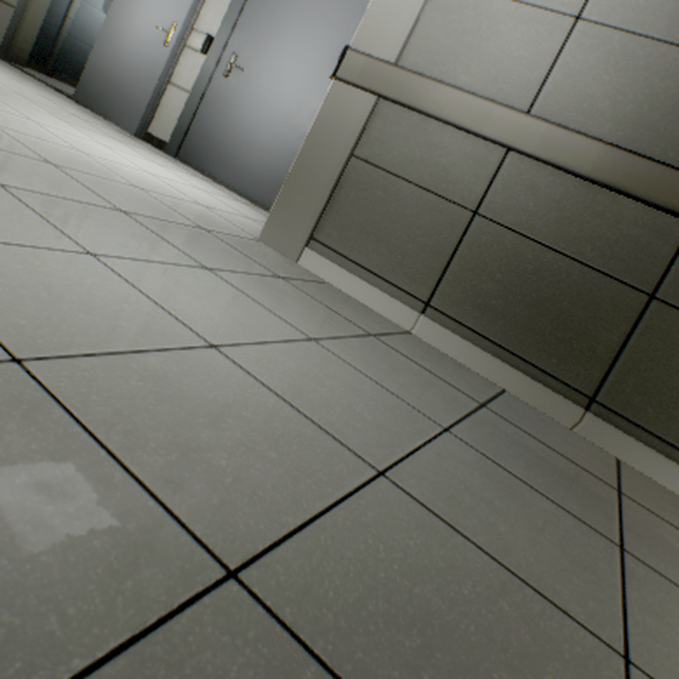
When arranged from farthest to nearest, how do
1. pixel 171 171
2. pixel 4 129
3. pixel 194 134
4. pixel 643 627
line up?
pixel 194 134 > pixel 171 171 > pixel 4 129 > pixel 643 627

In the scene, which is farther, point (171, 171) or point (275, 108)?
point (275, 108)

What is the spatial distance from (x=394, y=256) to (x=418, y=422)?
4.35 ft

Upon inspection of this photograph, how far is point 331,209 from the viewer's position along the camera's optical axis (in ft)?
9.46

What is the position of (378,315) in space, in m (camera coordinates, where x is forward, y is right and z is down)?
(2.70, 0.19, -0.13)

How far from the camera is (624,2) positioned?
223cm

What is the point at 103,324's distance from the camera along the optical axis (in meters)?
1.19

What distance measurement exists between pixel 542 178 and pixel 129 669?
7.84 ft

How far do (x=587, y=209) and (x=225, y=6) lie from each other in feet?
13.1

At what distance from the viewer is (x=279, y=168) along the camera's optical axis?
4.45 metres

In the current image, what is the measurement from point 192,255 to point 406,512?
53.2 inches

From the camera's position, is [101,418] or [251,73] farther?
[251,73]

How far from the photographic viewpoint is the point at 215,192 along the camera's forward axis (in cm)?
409

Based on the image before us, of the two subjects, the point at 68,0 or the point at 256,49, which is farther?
the point at 68,0

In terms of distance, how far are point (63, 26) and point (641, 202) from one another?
7648mm

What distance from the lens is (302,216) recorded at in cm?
293

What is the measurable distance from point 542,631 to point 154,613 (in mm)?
637

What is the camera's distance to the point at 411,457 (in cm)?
134

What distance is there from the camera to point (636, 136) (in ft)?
7.37

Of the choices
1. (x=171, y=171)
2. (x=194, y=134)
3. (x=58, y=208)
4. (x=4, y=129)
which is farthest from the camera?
(x=194, y=134)

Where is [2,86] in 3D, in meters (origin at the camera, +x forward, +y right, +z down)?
(3.96, -2.53, -1.92)

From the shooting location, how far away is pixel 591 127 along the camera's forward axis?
232 cm

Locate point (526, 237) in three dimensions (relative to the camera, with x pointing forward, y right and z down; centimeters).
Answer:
(246, 84, -47)
